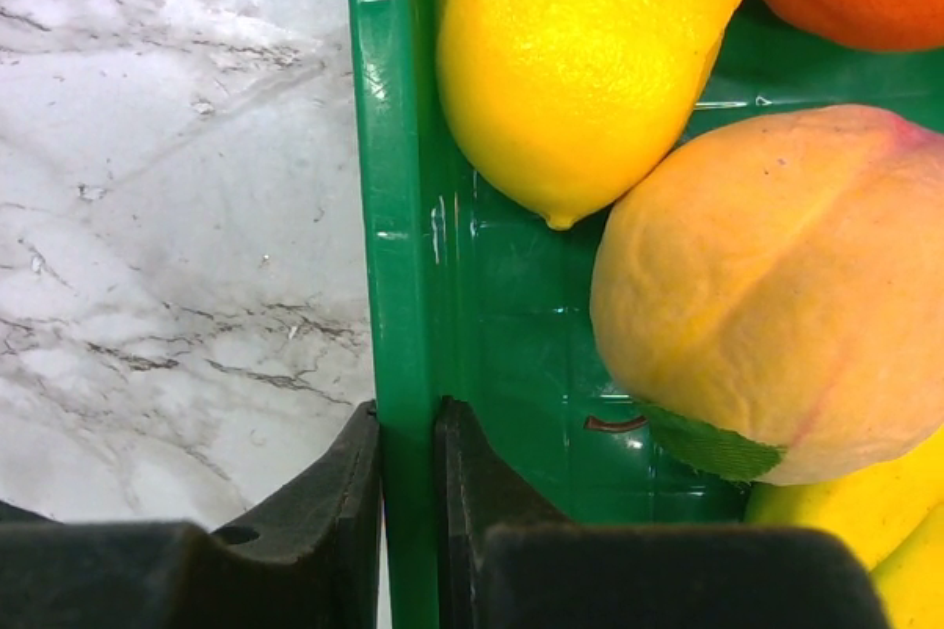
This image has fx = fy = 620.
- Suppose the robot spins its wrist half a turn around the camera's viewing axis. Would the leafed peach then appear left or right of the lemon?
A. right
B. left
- B. left
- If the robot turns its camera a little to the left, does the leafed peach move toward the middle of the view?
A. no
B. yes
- A. no
